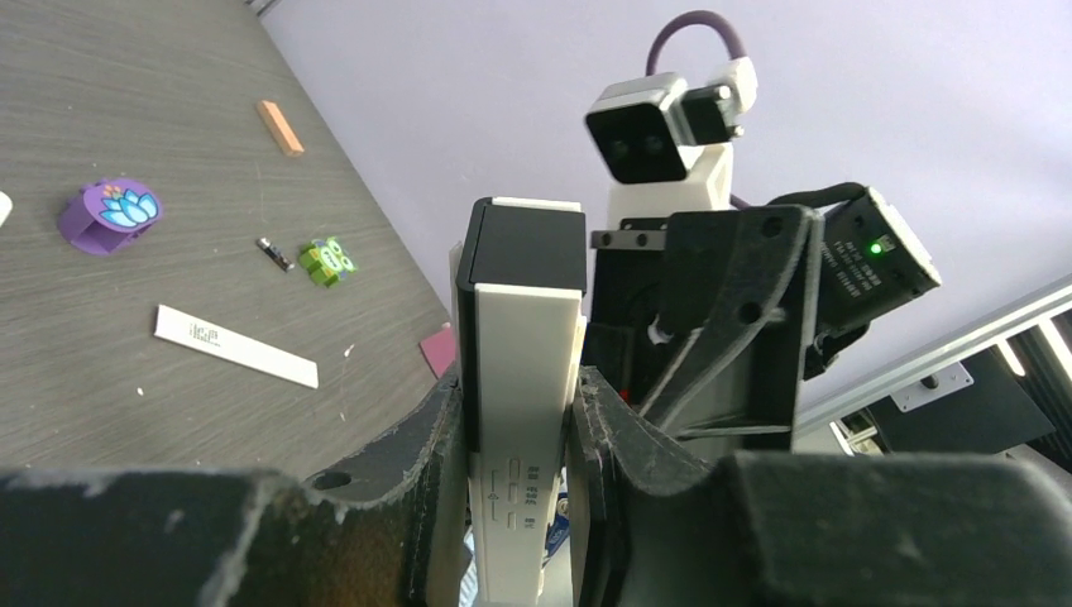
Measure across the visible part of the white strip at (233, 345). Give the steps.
Physical span: about 14.7 cm
Edge pixels: (156, 319), (316, 373)
Span in pixels = sqrt((316 - 156)^2 + (373 - 319)^2) = 169 px
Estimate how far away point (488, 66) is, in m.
0.831
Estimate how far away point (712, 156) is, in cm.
23.9
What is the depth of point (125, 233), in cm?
39.4
